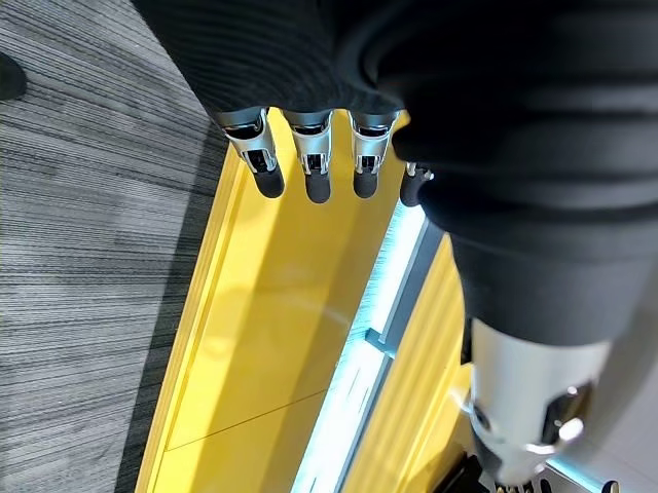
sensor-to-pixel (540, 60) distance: 0.04m.
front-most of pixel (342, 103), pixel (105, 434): Pixel (342, 103).
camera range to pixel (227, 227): 0.42m.
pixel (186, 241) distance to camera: 0.68m.
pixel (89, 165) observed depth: 0.52m.
